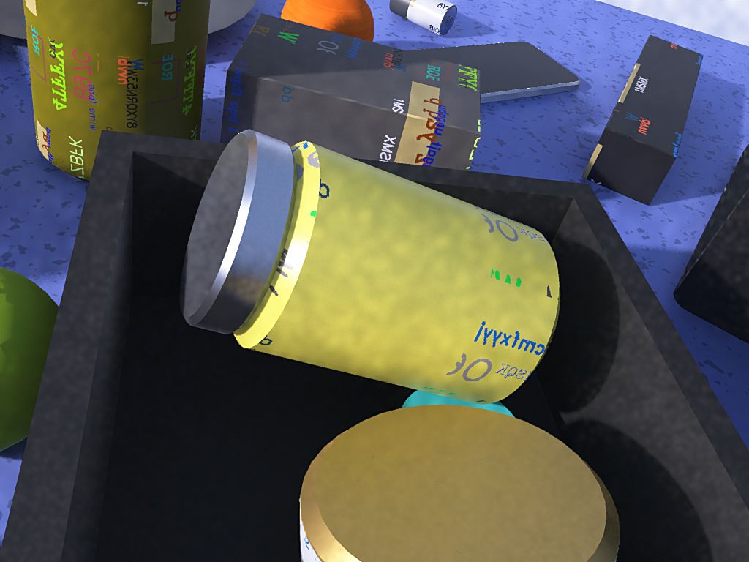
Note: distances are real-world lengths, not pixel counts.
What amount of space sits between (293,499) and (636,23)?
0.655m

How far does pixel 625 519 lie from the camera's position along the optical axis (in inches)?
10.13

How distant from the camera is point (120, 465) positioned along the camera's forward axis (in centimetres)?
25.0

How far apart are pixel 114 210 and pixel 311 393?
10.5 centimetres

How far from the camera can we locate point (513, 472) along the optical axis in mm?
202

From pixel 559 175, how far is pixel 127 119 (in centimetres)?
27.0

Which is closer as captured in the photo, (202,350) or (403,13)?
(202,350)

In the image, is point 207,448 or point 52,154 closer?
point 207,448

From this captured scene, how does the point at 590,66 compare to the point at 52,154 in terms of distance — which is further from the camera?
the point at 590,66

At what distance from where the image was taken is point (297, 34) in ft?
1.310

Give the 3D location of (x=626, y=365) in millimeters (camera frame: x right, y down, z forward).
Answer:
(90, 30, 263)

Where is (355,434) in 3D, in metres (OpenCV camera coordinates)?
(-0.006, 0.045, 0.216)

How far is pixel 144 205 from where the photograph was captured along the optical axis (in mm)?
279

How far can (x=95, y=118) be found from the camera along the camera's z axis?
13.06 inches

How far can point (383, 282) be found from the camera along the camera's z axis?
21.3 centimetres

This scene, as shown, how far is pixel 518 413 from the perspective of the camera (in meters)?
0.308

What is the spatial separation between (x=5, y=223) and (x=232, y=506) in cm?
17.5
